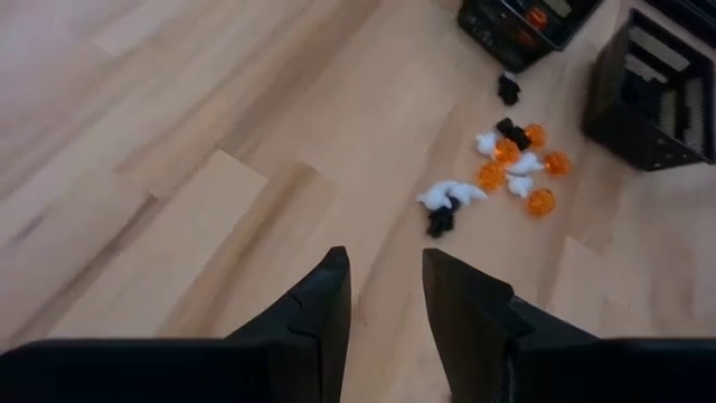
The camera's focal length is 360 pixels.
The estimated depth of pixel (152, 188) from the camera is 23 cm.
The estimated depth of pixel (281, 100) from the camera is 28 cm.
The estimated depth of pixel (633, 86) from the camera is 41 cm.
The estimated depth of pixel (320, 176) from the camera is 27 cm.
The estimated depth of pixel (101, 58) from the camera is 25 cm.
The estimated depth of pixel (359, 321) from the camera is 24 cm.
